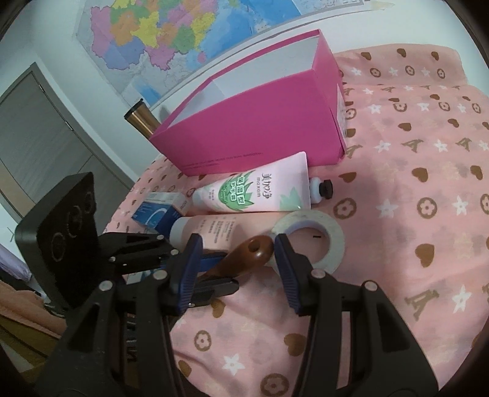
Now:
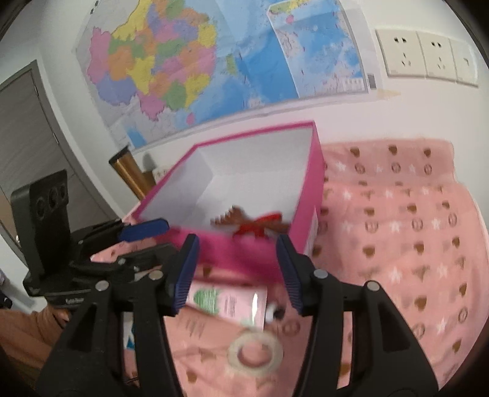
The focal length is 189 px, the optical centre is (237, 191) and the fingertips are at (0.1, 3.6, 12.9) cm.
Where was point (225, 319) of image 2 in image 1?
[259, 209]
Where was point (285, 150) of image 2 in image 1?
[298, 61]
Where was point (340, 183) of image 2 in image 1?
[359, 85]
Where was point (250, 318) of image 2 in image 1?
[291, 198]
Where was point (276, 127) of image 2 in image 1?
[284, 41]
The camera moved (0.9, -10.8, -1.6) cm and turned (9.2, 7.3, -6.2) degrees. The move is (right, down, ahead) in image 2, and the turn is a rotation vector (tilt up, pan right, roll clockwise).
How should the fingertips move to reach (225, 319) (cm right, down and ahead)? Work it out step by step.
In image 1: (259, 209)
Lens distortion: too large to triangulate
Estimated depth ≈ 18.4 cm
Right of the camera ≈ -1.4 cm
Down from the camera ≈ 15.1 cm
From the fingertips = (right, down, depth) − fingertips = (-1.4, 15.1, 18.4) − (0.1, 3.6, 12.9) = (-1.5, 11.5, 5.5) cm
Between the fingers? no
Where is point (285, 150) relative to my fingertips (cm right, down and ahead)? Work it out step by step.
In image 1: (298, 61)
Lens distortion: too large to triangulate
Estimated depth ≈ 35.3 cm
Right of the camera ≈ 9.5 cm
Down from the camera ≈ -8.0 cm
From the fingertips = (right, down, depth) − fingertips = (9.5, -8.0, 35.3) − (0.1, 3.6, 12.9) = (9.4, -11.6, 22.4) cm
Between the fingers? no
